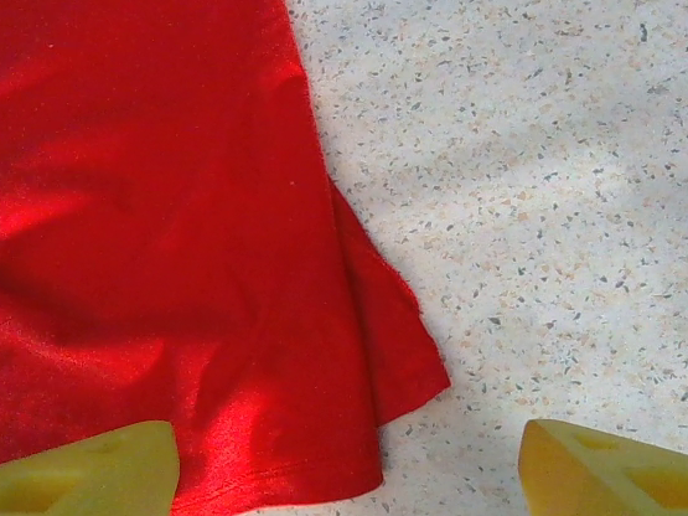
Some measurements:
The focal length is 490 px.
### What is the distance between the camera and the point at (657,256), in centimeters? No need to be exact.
Looking through the camera, the point at (657,256) is about 19 cm away.

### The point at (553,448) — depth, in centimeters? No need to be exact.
The point at (553,448) appears at a camera distance of 8 cm.

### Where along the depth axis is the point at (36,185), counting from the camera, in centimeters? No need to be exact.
The point at (36,185) lies at roughly 28 cm from the camera.

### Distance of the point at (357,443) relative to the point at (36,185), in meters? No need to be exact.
From the point at (36,185) to the point at (357,443) it is 0.23 m.

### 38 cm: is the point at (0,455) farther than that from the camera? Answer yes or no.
no

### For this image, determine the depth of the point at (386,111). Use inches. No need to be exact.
From the lens, the point at (386,111) is about 9 in away.

